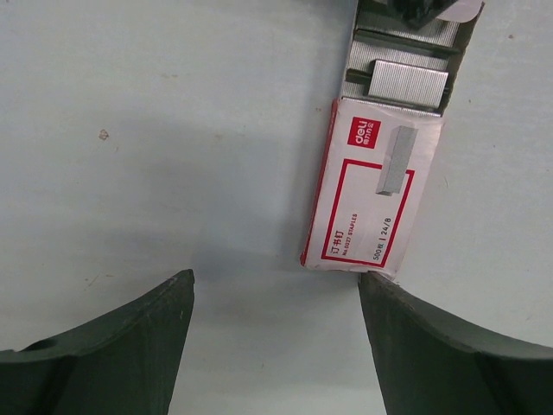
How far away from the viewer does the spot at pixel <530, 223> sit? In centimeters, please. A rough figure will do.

14

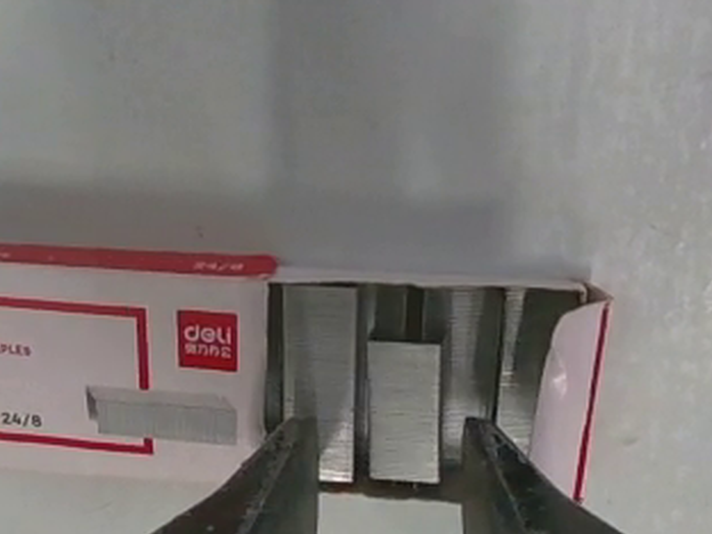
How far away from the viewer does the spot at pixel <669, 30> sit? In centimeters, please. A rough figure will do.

13

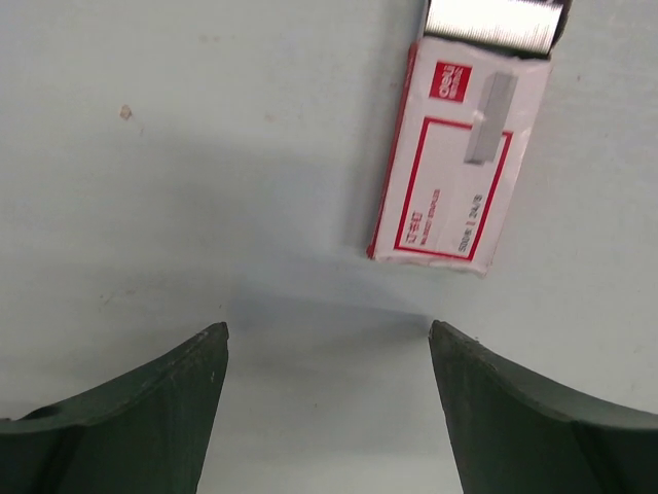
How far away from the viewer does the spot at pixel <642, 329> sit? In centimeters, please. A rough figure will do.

15

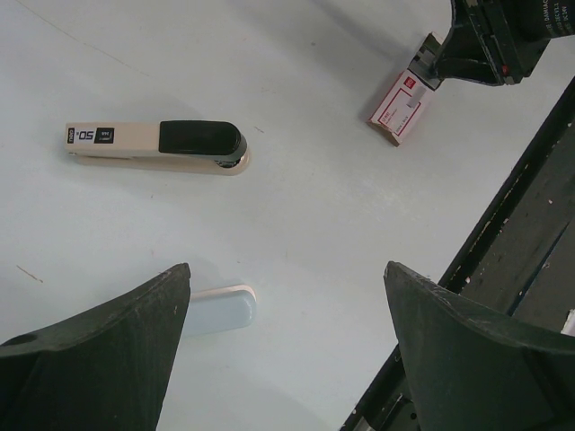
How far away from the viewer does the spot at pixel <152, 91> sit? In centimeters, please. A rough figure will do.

32

